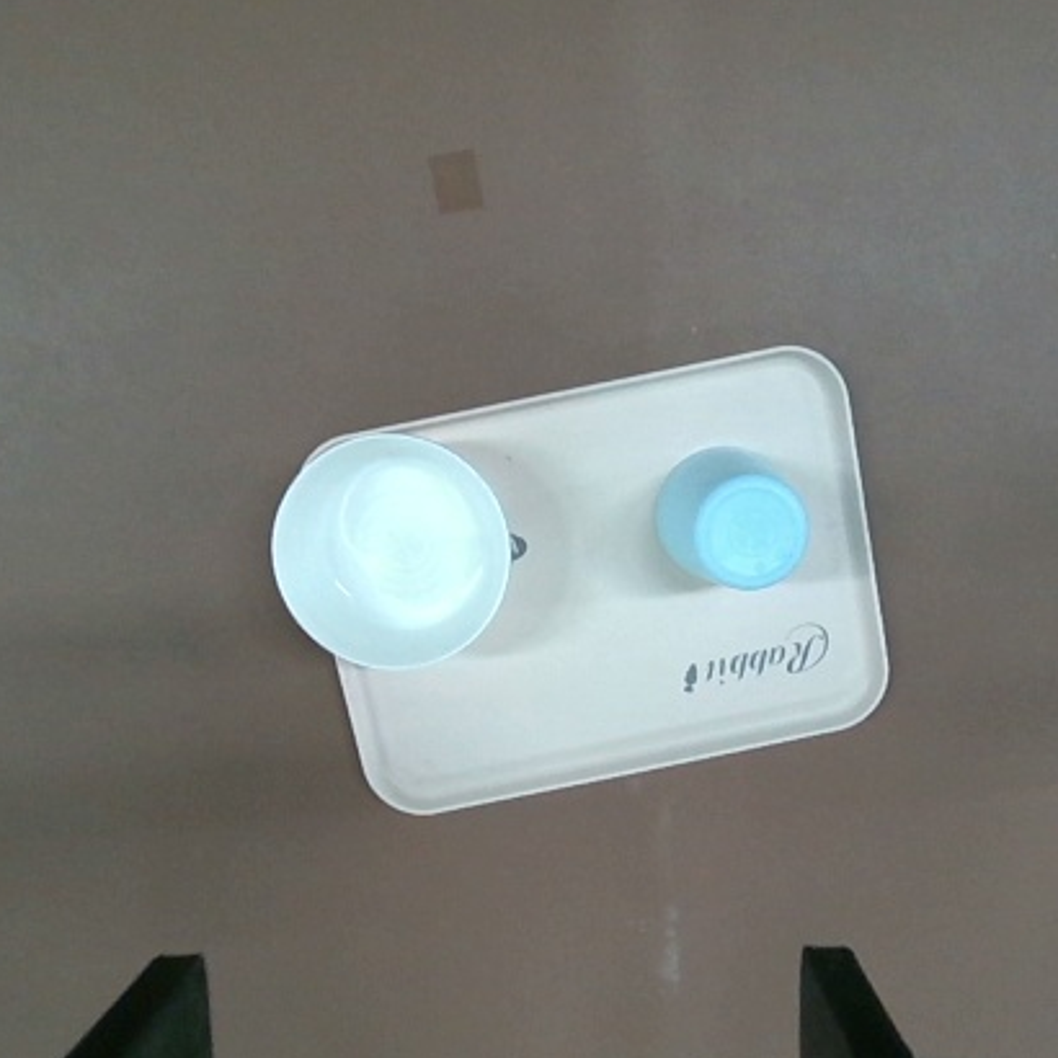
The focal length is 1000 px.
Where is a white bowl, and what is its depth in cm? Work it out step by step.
Pixel: (390, 548)
Edge pixels: (272, 552), (509, 552)
Span in the image = 509 - 272 = 237 px
Real span ≈ 12.0 cm
Depth = focal length · real span / span in the image = 1000 · 12.0 / 237 = 50.6 cm
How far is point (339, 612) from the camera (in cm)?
52.8
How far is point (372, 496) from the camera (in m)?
0.534
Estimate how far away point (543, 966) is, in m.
0.605
